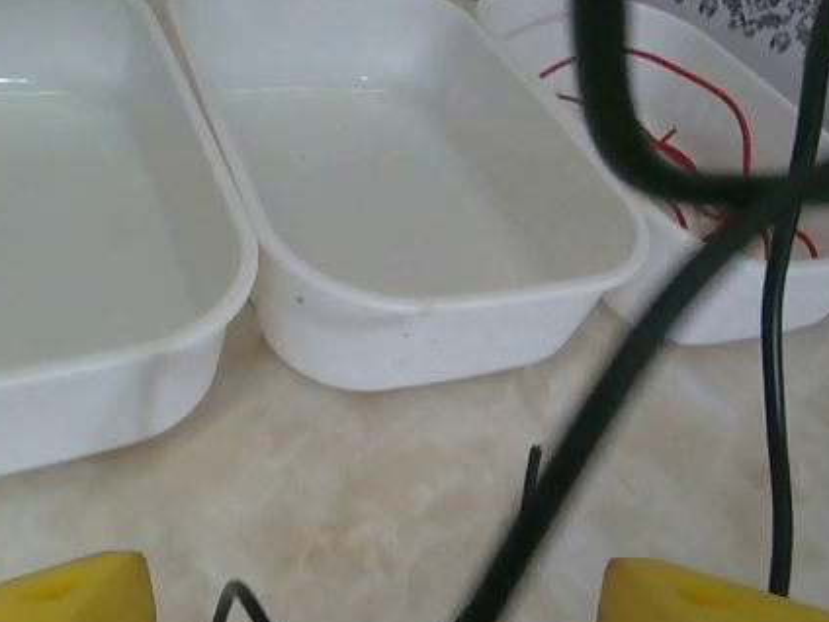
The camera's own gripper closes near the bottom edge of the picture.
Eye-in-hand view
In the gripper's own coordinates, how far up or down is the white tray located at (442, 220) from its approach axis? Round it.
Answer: Shift 6 cm down.
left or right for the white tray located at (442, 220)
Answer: From what I can see, right.
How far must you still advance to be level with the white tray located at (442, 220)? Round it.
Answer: That'd be 30 cm.
